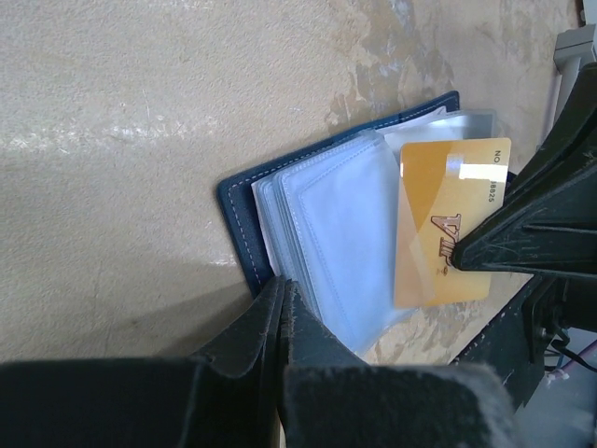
<question>Which direction, left or right, aligns the end effector with the gold credit card at column 452, row 181? Tell me briefly.</question>
<answer>I'm going with right.</answer>
<question>Do we move right or left to line up with the blue cover at column 235, row 193? Tell me briefly.</question>
<answer>Confirmed: left.</answer>
<question>Would moving the gripper 95 millimetres in its pointing direction leave it still before the gold credit card at column 452, row 181? Return a boolean.</question>
<answer>false</answer>
<question>What's the forward offset of the blue cover at column 235, row 193 from the fingertips along the tool axis? Tell me briefly.</question>
<answer>18 millimetres in the pointing direction.</answer>
